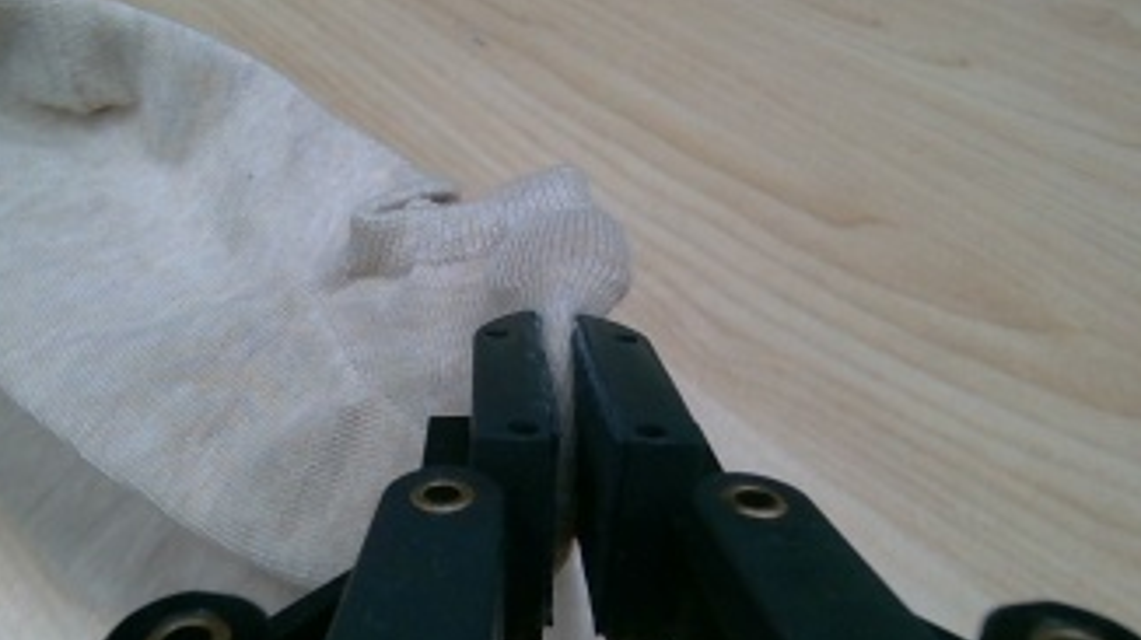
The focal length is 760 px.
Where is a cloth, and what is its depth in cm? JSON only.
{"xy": [197, 288], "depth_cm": 12.7}
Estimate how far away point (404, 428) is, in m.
0.102
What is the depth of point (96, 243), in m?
0.135
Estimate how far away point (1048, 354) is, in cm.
18.6
